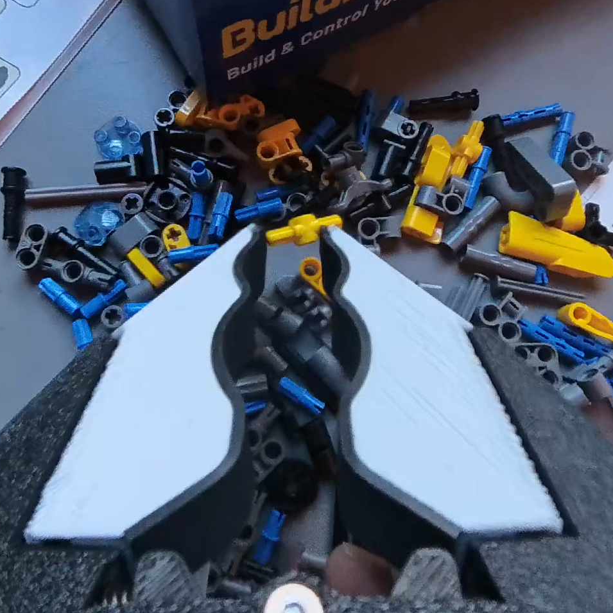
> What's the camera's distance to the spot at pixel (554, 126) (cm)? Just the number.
19
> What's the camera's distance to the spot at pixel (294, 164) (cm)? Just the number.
17
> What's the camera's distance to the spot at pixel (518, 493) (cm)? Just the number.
7
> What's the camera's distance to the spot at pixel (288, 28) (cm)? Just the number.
15
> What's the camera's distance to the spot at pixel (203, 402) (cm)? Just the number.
8
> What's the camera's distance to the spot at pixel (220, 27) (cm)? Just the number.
13
